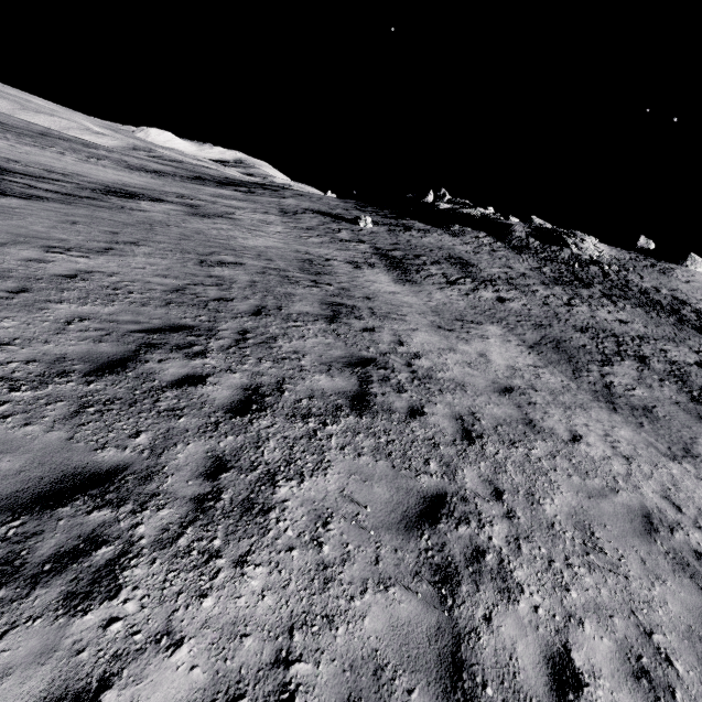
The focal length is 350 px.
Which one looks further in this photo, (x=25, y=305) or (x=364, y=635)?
(x=25, y=305)

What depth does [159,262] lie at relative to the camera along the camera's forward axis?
1051 cm

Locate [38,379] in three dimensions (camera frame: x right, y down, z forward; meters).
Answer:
(-4.27, 0.39, 4.81)

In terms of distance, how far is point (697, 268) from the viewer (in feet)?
161

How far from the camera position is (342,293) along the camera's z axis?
13.4 metres

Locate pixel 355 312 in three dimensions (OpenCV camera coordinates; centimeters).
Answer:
(15, -128, 1166)

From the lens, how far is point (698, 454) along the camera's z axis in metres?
9.45

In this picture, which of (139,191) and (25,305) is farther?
(139,191)

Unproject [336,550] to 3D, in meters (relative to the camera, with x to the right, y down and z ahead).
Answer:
(-0.15, 2.15, 3.81)

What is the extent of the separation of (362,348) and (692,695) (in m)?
7.22

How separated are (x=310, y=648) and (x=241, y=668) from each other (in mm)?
560

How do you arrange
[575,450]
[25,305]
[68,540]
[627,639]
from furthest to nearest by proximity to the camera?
[575,450]
[25,305]
[627,639]
[68,540]

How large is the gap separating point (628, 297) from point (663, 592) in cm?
3201

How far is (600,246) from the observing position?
4725cm

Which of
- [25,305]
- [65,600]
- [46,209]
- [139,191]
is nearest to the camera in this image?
[65,600]

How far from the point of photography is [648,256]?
171 feet

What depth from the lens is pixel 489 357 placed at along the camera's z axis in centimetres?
1173

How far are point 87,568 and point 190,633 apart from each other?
1.04 meters

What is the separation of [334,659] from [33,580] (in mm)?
2489

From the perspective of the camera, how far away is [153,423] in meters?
4.66

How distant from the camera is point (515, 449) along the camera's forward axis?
22.1 ft

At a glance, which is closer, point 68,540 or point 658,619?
point 68,540

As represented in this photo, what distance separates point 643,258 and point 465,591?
193 ft
